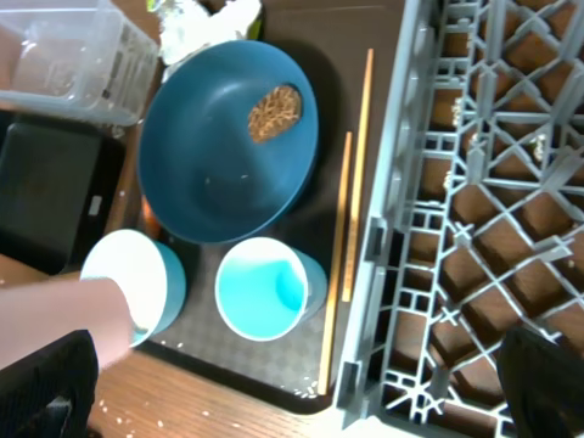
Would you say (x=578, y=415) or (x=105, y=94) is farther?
(x=105, y=94)

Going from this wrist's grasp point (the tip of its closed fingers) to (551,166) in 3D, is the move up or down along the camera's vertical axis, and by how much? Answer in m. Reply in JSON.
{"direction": "up", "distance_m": 0.073}

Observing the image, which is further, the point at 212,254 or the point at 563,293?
the point at 212,254

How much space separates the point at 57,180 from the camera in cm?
53.8

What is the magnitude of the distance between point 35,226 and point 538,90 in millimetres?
602

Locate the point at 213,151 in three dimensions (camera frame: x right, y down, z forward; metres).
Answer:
(-0.086, -0.074, 0.435)

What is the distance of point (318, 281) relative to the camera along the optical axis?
0.324 meters

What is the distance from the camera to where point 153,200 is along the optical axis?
16.00 inches

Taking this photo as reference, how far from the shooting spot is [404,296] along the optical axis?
1.072ft

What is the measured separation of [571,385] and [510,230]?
269mm

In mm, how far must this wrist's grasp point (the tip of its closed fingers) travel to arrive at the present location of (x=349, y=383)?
186

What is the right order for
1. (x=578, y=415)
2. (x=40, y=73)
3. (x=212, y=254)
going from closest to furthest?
(x=578, y=415) → (x=212, y=254) → (x=40, y=73)

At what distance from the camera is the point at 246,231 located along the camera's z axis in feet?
1.210

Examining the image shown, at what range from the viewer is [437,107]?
34.6cm

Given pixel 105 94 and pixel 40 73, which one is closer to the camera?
pixel 105 94

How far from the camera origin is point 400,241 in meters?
0.325

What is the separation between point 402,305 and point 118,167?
1.222ft

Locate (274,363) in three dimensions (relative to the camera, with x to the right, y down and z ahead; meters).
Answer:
(-0.016, 0.136, 0.374)

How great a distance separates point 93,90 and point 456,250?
0.397 metres

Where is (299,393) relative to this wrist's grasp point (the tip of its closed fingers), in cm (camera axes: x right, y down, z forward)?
(0.6, 12.5, 26.5)

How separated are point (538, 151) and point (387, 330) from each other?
0.184 m

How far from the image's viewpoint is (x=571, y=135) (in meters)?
0.290

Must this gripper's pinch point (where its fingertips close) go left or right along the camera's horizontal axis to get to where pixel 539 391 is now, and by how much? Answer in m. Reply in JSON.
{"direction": "right", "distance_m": 0.046}

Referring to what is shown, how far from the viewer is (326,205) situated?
0.375 metres

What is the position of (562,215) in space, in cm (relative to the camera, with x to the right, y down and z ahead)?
(20.6, -0.2, 29.4)

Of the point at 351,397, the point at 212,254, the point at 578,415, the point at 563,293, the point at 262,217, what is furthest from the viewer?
the point at 212,254

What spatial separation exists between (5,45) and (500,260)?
0.727m
